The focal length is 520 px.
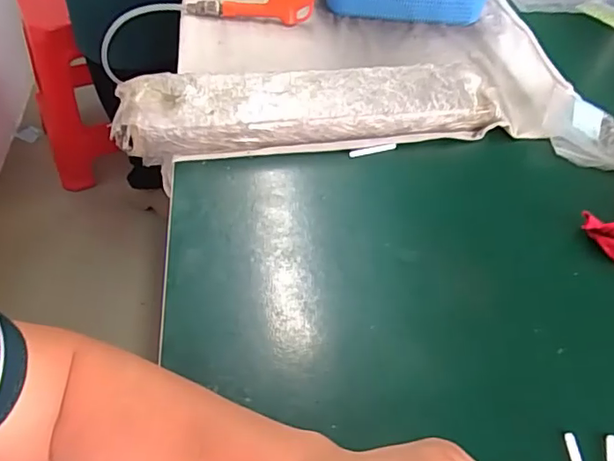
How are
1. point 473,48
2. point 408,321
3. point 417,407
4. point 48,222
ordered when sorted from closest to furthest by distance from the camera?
point 417,407 → point 408,321 → point 473,48 → point 48,222

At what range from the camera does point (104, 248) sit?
150.0 centimetres

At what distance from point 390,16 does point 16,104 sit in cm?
127.3

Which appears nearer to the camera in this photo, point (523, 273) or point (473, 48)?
point (523, 273)

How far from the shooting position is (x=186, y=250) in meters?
0.491

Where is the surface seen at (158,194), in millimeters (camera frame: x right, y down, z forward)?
(-417, -101, 1452)

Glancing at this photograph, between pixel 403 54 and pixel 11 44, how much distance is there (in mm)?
1232

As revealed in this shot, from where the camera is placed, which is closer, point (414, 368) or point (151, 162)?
point (414, 368)

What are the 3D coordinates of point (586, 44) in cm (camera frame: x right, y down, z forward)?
(50.7, -33.8, 95.8)

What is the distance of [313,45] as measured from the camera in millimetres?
782

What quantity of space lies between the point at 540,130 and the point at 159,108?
0.457 meters

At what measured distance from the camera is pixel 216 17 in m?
0.791

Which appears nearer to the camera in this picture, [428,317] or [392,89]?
[428,317]

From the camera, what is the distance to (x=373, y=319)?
1.505 ft

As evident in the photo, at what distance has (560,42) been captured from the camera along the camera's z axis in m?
0.973

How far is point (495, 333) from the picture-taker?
45.3 cm

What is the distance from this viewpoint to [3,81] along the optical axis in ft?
4.969

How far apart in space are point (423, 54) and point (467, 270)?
41.1cm

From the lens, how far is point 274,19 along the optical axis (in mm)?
791

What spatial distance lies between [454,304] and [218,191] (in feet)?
0.875

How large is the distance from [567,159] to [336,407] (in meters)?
0.430

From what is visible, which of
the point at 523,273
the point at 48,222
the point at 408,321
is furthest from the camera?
the point at 48,222

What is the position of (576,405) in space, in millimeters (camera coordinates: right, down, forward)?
(213, 139, 416)
